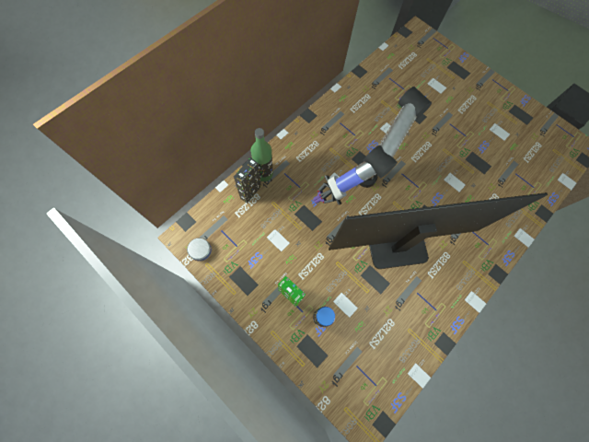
How far apart, point to point, are the jar near (324, 317) and the box near (291, 291)? Tell me briefly.
Around 0.14 meters.

how far the spot at pixel (109, 435) from the can near (199, 249)
Answer in a sentence.
I get 1.16 meters.

depth of the box near (291, 291)
Answer in a sentence.
It's roughly 1.06 meters from the lens.

Which is further off, the spot at pixel (28, 215) or the monitor near (421, 227)? Answer in a sentence.
That would be the spot at pixel (28, 215).

How far is the jar near (324, 317) from me, looking through this camera? Tell me briefly.
About 1.08 meters.

please estimate depth for the spot at pixel (255, 182)
Answer in a sentence.
It's about 1.27 meters away.

